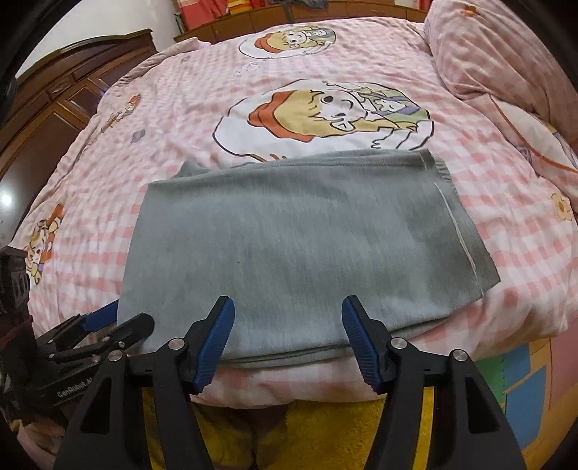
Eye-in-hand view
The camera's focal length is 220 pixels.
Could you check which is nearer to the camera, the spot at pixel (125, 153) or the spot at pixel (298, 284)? spot at pixel (298, 284)
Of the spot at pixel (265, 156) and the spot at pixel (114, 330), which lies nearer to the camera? spot at pixel (114, 330)
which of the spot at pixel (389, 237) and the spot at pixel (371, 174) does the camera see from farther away spot at pixel (371, 174)
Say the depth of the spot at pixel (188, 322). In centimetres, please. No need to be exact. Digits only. 15
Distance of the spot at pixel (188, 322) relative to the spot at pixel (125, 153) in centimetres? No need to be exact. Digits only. 45
